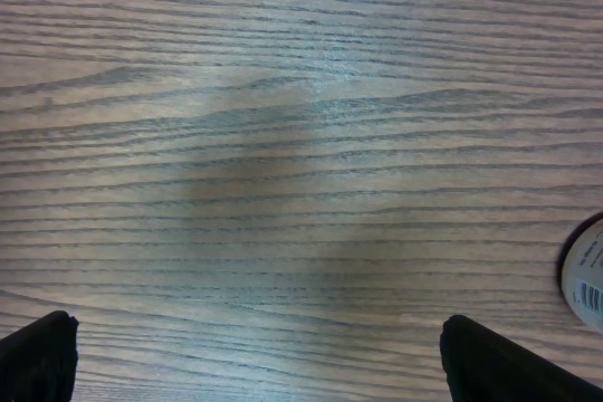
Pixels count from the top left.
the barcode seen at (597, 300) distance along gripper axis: 6 centimeters
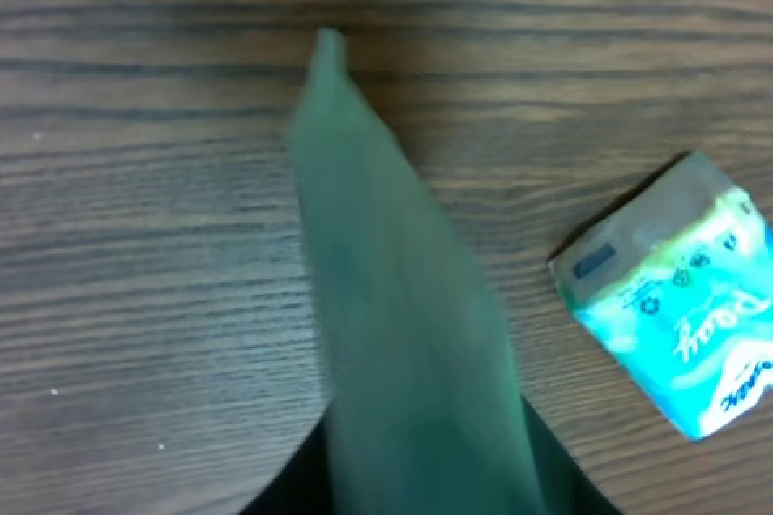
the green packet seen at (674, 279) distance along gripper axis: 4 centimeters
